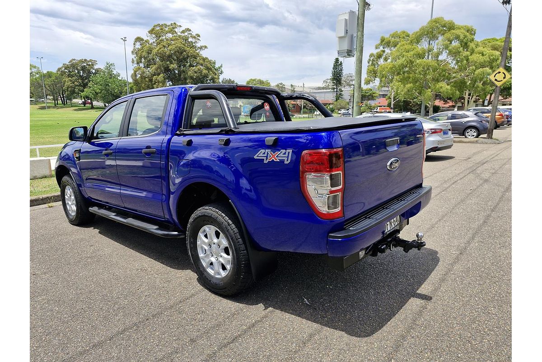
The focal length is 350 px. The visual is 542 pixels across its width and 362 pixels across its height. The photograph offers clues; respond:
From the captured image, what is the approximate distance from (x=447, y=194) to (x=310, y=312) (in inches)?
198

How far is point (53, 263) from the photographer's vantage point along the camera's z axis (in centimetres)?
420

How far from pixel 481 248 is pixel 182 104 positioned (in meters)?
3.89

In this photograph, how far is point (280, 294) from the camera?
3342 millimetres

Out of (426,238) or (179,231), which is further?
(426,238)

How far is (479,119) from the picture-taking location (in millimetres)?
18922

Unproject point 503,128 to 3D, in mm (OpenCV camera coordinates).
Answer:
(19845, -4455, 30000)

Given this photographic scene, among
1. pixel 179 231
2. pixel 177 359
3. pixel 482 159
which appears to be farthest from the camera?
pixel 482 159

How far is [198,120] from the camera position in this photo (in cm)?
387

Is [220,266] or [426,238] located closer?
[220,266]

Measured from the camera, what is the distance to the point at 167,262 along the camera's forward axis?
13.7 ft

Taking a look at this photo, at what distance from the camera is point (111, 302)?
3.30 m

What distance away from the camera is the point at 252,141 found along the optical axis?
2.86 meters

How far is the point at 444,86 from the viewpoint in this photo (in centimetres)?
2862

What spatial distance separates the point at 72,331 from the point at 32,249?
238 centimetres

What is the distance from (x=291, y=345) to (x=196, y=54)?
52.9 m

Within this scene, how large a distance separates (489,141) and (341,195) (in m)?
17.5

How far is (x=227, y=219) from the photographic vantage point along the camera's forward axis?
310 cm

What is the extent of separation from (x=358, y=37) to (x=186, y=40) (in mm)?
47051

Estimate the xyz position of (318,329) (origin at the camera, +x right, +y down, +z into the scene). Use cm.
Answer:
(37, 117, 279)

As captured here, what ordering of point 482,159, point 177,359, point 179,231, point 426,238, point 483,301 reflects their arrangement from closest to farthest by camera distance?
point 177,359
point 483,301
point 179,231
point 426,238
point 482,159

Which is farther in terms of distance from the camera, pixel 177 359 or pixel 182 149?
pixel 182 149

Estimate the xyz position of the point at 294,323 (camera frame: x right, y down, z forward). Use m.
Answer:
(0.19, 1.17, 2.88)
